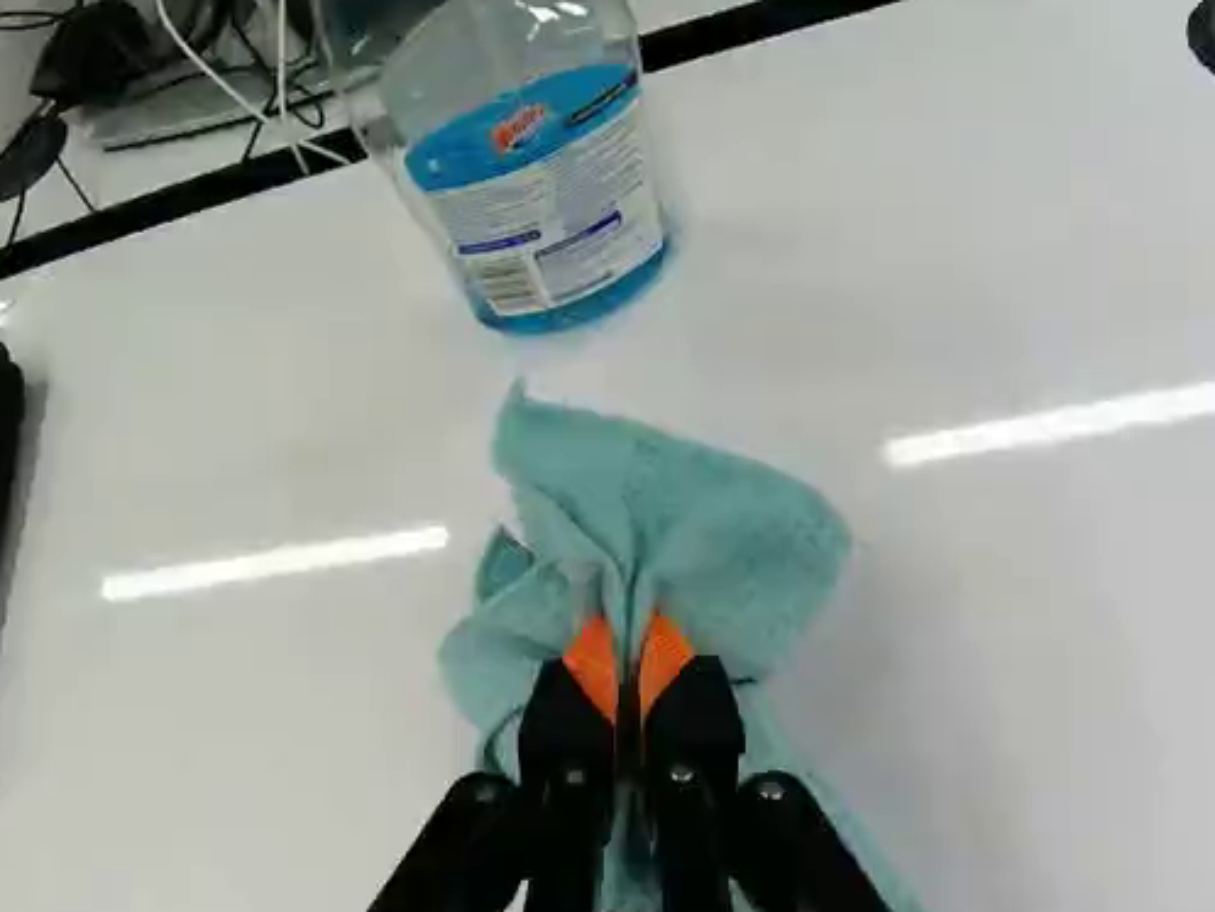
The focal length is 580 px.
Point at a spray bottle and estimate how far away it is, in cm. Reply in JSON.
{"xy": [551, 213], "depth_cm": 24.4}
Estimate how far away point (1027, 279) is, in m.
0.274
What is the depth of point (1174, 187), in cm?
27.3
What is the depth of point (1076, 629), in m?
0.226
